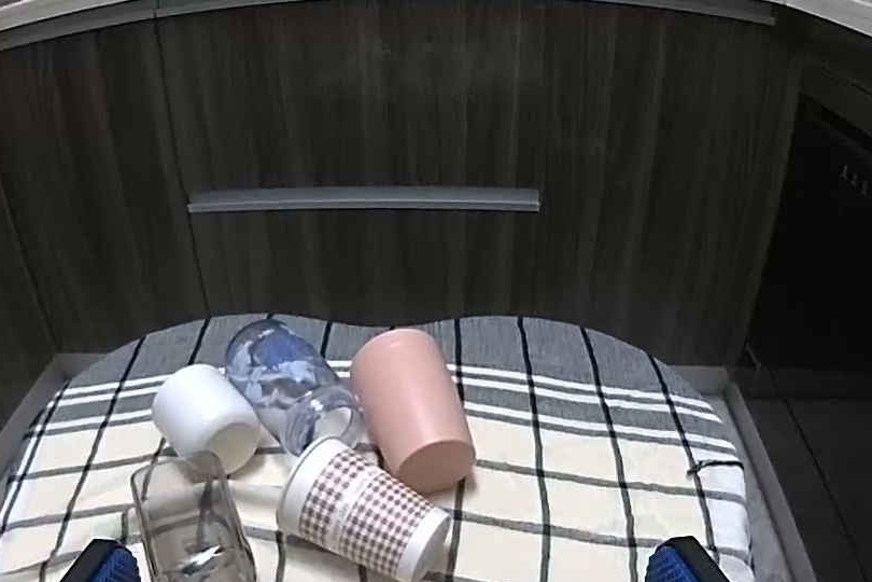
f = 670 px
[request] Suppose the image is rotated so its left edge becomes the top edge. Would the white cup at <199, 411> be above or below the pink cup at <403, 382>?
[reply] above
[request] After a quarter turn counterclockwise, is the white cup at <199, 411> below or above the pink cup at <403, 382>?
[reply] below
